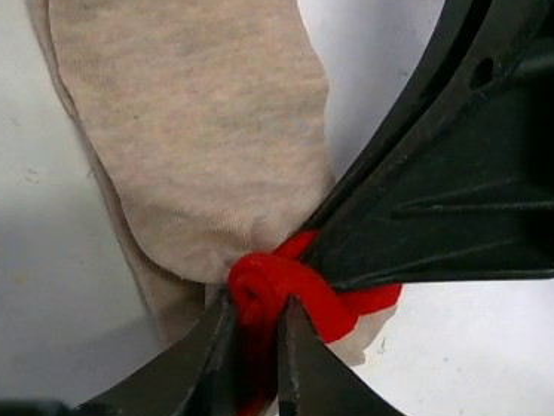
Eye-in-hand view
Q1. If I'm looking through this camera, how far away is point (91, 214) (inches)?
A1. 5.8 in.

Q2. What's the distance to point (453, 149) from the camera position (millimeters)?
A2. 154 mm.

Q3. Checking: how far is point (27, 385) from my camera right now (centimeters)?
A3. 13.5 cm.

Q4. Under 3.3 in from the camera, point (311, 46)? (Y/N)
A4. N.

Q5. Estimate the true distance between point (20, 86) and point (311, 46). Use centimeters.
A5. 9.0 cm.

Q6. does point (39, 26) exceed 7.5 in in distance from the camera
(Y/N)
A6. N.

